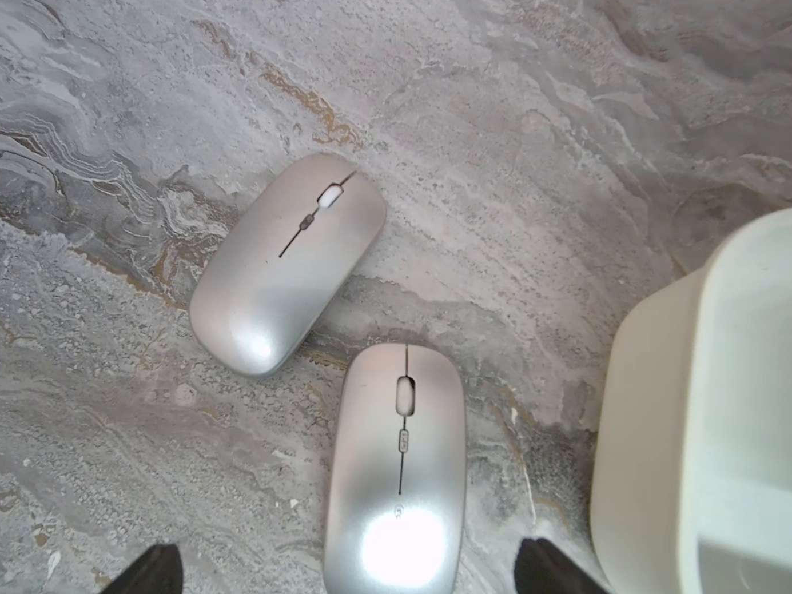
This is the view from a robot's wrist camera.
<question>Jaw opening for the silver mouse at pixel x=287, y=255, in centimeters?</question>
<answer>5.4 cm</answer>
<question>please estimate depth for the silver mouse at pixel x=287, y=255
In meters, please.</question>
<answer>0.170 m</answer>
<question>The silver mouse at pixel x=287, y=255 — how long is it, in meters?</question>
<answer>0.107 m</answer>
